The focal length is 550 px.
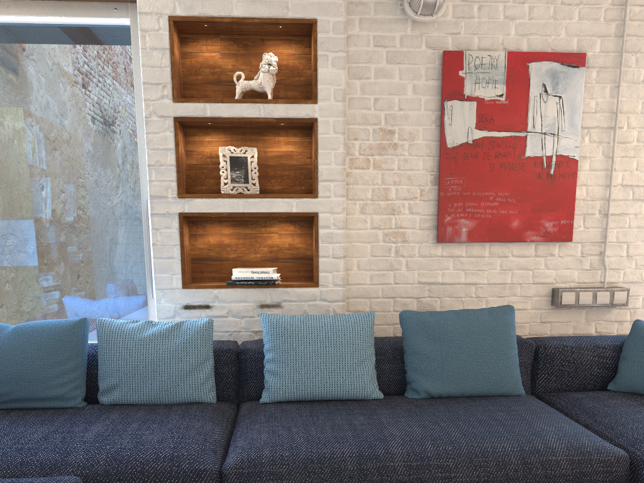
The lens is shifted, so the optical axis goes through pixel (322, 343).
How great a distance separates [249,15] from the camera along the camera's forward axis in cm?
254

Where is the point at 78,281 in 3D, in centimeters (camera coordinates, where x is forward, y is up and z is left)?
(297, 34, 132)

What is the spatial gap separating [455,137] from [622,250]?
1139mm

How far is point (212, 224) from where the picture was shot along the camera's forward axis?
9.40 feet

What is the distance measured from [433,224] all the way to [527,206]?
509mm

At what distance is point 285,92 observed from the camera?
2770mm

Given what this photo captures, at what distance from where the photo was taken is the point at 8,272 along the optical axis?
293cm

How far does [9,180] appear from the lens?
2.85 meters

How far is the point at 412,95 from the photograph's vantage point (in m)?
2.82

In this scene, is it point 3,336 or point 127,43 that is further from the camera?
point 127,43

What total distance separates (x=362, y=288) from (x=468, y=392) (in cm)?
86

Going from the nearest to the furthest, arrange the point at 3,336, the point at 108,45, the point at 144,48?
the point at 3,336 < the point at 144,48 < the point at 108,45

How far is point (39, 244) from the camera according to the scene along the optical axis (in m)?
2.92

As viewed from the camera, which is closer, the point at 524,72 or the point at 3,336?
the point at 3,336

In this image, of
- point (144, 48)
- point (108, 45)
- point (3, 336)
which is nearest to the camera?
point (3, 336)

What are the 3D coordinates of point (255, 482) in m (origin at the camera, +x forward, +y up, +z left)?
(1.82, -0.46, 0.22)

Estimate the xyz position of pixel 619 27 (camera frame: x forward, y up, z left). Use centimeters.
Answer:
(282, 163, -153)

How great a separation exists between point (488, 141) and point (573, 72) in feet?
1.80

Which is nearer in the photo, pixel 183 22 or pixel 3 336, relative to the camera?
pixel 3 336

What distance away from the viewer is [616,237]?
119 inches

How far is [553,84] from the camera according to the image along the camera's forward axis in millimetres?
2820

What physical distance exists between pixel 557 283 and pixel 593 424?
3.50 ft

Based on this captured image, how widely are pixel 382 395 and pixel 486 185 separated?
1.30 m
